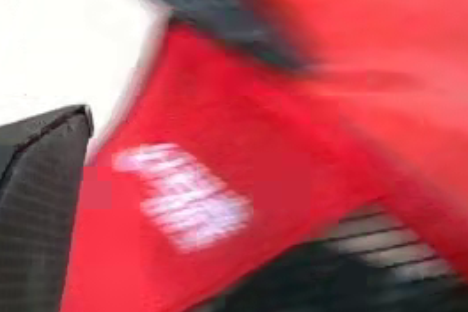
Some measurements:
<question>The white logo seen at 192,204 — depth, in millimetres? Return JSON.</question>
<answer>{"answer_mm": 191}</answer>
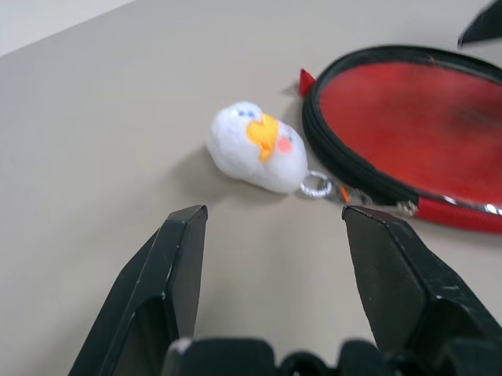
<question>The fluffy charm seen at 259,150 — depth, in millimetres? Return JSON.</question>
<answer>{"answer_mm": 174}</answer>
